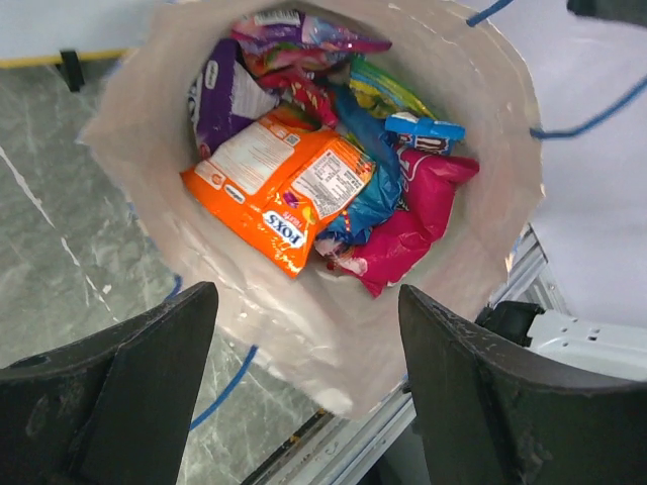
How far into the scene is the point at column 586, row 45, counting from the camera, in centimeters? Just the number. 53.3
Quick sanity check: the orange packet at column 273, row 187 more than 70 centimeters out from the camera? no
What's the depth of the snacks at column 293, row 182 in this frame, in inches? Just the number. 14.1
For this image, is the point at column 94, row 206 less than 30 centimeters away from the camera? no
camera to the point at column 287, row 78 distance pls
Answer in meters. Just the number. 0.396
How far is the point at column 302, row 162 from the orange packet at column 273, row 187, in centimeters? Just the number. 3.8
